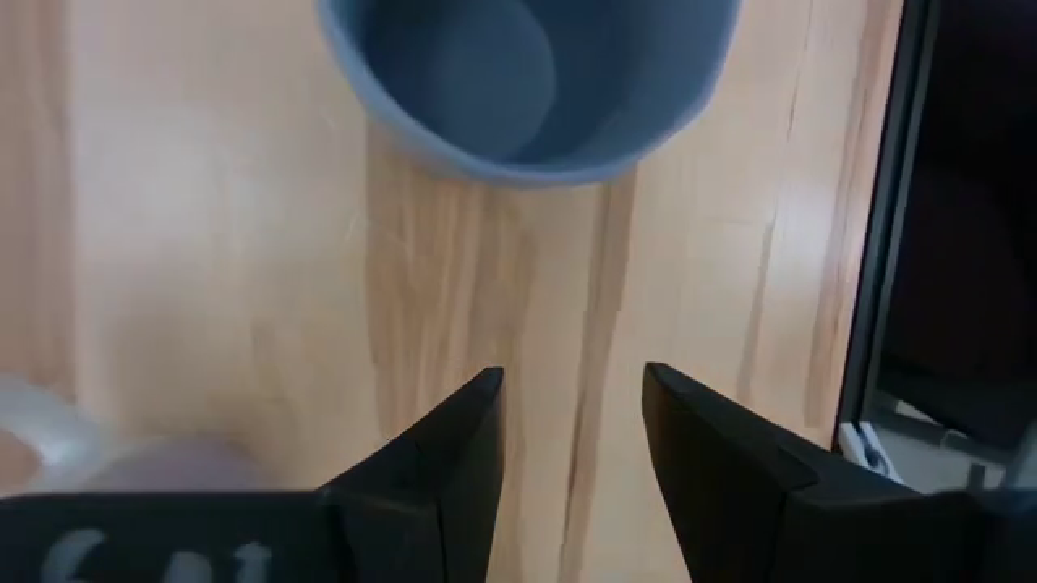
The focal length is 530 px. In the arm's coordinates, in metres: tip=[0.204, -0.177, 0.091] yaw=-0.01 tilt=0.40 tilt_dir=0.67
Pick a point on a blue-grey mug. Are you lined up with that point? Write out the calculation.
Blue-grey mug: pixel (530, 91)
Going straight down, the gripper lands at: (470, 319)
Error right in the picture ≈ 0.023 m
Error up in the picture ≈ 0.088 m
Picture right, in the arm's axes = (cos(yaw), sin(yaw)) = (cos(-0.01), sin(-0.01)) = (1.000, -0.010)
Picture up, in the arm's axes = (-sin(yaw), cos(yaw)) = (0.010, 1.000)
Move = error right × picture right + error up × picture up = 0.023 × (1.000, -0.010) + 0.088 × (0.010, 1.000) = (0.024, 0.088) m
Target = tip + move = (0.204, -0.177) + (0.024, 0.088) = (0.228, -0.089) m
Distance to move = √(0.024² + 0.088²) = 0.091 m
Lined up (within 0.02 m)? 0.091 ≥ 0.02, so no
